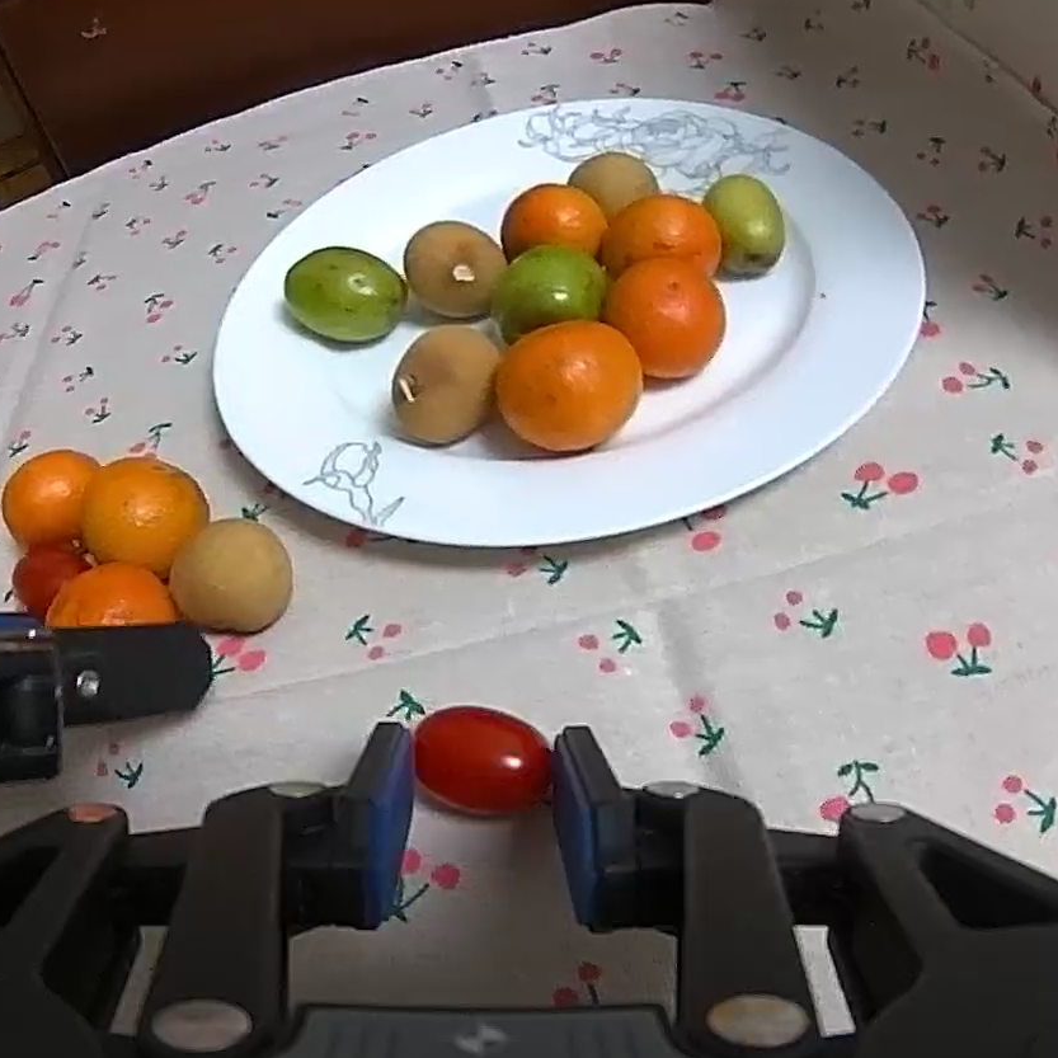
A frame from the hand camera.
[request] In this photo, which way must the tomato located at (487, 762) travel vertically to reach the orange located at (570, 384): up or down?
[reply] up
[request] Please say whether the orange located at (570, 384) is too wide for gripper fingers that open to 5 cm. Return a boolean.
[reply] false
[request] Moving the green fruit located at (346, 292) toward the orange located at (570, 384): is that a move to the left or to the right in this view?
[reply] right
